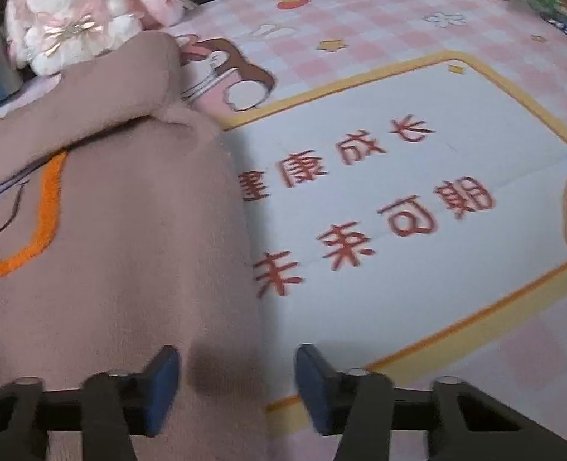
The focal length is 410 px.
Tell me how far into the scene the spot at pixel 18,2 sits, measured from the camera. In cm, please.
about 37.9 cm
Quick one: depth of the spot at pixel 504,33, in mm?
about 316 mm
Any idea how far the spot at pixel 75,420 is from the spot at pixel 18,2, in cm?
about 52.5 cm
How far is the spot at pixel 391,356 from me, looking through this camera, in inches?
about 6.3 in
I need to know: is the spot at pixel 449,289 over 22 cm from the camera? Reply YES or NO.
NO
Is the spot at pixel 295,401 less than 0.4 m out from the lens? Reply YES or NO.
YES
